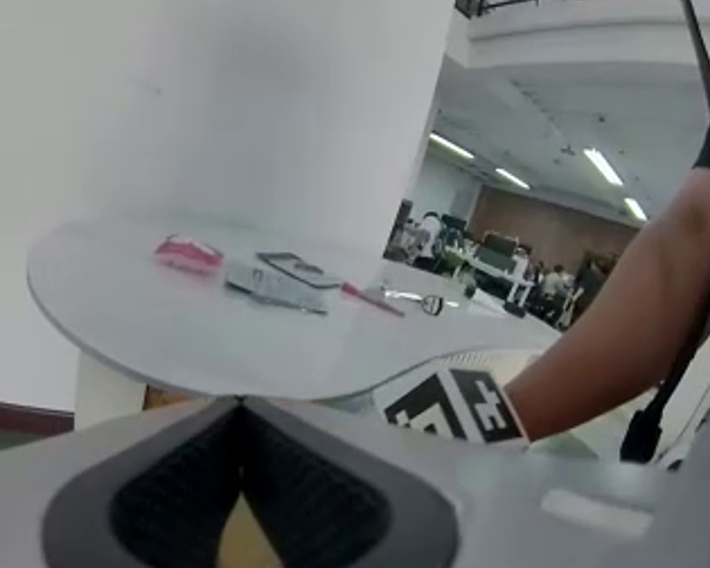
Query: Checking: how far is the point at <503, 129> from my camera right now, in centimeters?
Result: 440.8cm
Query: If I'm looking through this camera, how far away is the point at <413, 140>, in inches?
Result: 39.3in
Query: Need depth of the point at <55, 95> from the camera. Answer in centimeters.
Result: 43.0cm
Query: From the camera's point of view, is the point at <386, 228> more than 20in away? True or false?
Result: True
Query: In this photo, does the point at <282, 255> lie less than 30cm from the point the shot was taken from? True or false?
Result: False
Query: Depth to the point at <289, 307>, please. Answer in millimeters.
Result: 443mm
